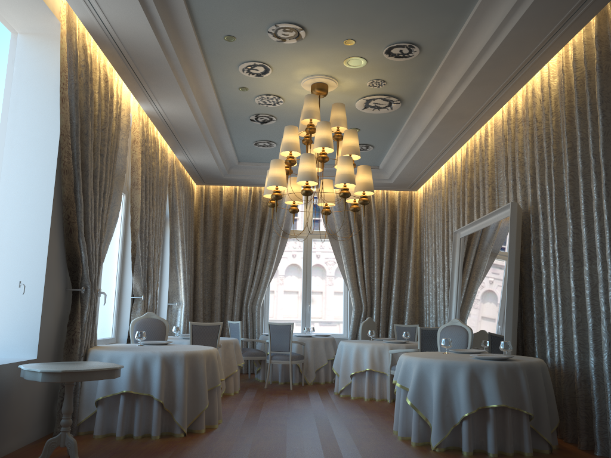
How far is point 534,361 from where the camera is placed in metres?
5.16

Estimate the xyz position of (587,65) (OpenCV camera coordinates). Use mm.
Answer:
(2821, -1639, 5295)

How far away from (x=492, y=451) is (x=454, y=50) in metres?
4.27

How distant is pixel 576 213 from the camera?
5444 millimetres

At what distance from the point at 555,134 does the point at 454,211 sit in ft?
11.3

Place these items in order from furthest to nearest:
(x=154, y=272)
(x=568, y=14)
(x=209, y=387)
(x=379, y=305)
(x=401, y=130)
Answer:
(x=379, y=305)
(x=401, y=130)
(x=154, y=272)
(x=209, y=387)
(x=568, y=14)

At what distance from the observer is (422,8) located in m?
5.35

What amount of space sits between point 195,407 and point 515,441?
316 cm

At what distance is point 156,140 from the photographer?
27.8 feet

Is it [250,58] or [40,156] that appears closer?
[40,156]

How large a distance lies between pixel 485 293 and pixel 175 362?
413 cm

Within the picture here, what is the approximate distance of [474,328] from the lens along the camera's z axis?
7.34 m

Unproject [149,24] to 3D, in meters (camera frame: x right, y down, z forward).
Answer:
(-1.56, -2.04, 5.28)

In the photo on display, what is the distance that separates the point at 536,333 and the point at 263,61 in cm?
461

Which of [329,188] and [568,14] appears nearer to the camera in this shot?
[568,14]

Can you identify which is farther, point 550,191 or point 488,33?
point 550,191

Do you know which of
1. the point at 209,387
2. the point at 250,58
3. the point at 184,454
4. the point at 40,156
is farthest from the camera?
the point at 250,58

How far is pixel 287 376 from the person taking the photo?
9.72m

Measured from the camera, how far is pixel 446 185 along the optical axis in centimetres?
1001

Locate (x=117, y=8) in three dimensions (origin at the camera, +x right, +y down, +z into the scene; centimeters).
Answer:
(-178, -209, 501)

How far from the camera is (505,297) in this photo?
6411 mm

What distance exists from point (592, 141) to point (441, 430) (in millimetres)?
3142

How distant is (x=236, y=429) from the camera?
5.70 meters
